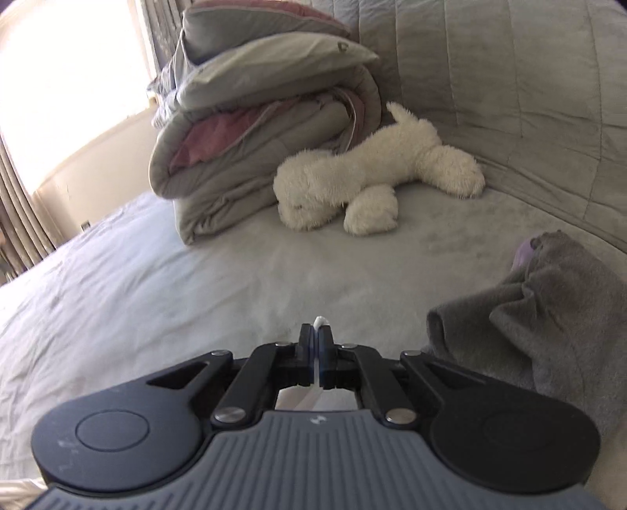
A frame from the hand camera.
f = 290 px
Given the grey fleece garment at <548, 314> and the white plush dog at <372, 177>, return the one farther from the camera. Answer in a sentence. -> Of the pair the grey fleece garment at <548, 314> and the white plush dog at <372, 177>, the one farther out is the white plush dog.
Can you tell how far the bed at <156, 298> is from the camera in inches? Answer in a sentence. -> In camera coordinates, the bed at <156, 298> has a depth of 16.3 inches.
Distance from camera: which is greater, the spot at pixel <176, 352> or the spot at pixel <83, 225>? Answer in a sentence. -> Comparing the spot at pixel <176, 352> with the spot at pixel <83, 225>, the object at greater depth is the spot at pixel <83, 225>.
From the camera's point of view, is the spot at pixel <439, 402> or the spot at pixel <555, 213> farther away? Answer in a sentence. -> Of the spot at pixel <555, 213> and the spot at pixel <439, 402>, the one sitting further away is the spot at pixel <555, 213>.
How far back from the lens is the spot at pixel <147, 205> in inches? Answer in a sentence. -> From where the picture was taken, the spot at pixel <147, 205> is about 37.2 inches away.
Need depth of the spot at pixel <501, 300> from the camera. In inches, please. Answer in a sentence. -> Along the camera's viewing axis, the spot at pixel <501, 300> is 6.9 inches out.
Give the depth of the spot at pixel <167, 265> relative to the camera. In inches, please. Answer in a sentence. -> The camera is separated from the spot at pixel <167, 265> by 19.5 inches.
